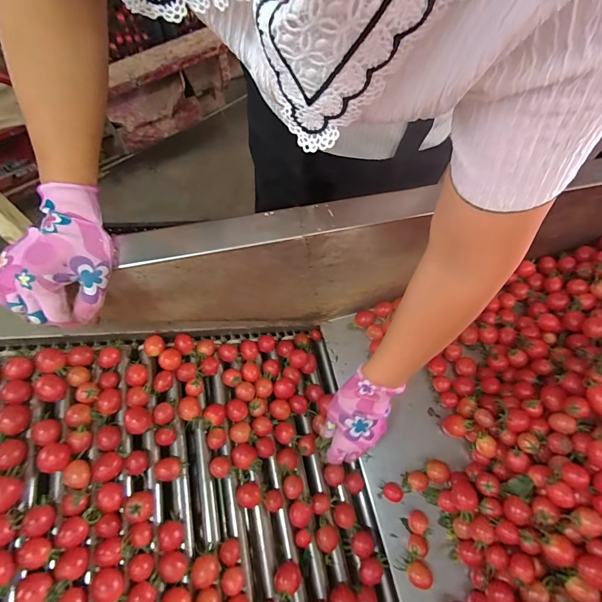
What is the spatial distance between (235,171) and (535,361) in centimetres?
126.8

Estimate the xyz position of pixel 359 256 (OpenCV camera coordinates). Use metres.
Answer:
(0.074, -0.057, 0.459)

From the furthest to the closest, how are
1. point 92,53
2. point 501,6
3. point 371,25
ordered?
point 92,53
point 371,25
point 501,6

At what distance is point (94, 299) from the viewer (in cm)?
34.4

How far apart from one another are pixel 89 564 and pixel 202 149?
147.7cm

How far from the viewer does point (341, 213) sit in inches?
15.99

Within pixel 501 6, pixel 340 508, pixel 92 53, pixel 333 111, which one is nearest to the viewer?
pixel 501 6

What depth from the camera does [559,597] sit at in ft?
1.315

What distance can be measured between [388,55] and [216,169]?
55.07 inches

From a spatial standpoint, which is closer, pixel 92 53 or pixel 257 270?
pixel 92 53

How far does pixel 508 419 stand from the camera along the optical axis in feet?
1.552

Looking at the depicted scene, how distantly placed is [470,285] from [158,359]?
397 millimetres

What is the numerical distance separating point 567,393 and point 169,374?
0.528 meters

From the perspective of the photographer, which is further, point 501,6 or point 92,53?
point 92,53

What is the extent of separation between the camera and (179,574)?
0.388m

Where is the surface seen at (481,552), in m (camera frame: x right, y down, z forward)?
(0.218, 0.305, 0.433)

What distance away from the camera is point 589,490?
41.2cm

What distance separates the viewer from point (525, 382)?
502 mm

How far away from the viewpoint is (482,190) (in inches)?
9.60

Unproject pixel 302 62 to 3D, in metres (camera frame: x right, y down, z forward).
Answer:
(0.001, -0.137, 0.205)

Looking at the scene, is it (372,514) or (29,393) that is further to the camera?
(372,514)

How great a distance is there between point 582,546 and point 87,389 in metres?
0.605

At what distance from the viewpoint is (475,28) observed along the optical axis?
0.167 meters
